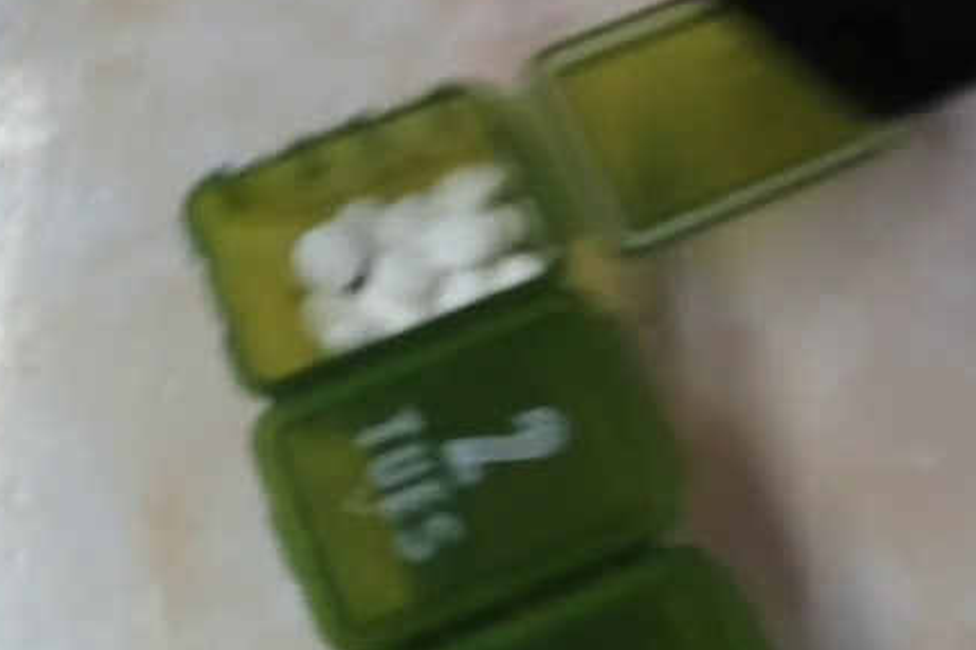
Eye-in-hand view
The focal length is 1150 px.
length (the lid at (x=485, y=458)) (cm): 4
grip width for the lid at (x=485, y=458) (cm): 3
